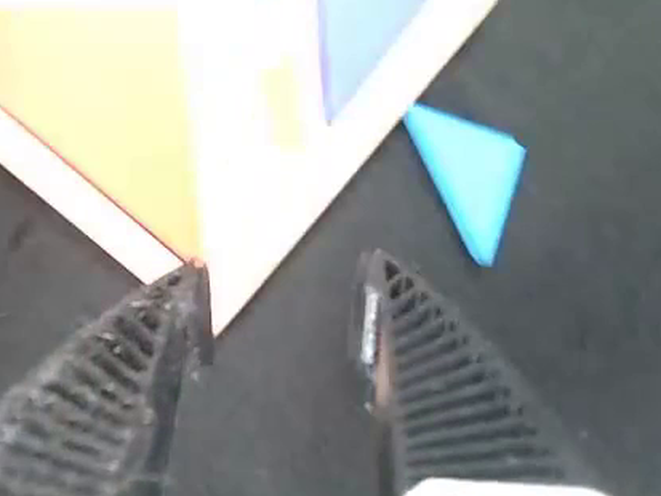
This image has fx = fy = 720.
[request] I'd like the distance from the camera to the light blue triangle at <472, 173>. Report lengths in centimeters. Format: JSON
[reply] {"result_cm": 20.3}
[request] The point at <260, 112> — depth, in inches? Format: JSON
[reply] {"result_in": 7.5}
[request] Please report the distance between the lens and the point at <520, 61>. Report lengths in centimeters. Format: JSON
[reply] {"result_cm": 21.1}
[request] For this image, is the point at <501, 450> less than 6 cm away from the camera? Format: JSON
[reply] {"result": false}
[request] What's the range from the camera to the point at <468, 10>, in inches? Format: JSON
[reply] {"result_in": 8.0}
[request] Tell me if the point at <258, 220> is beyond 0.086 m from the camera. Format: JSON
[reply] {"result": true}
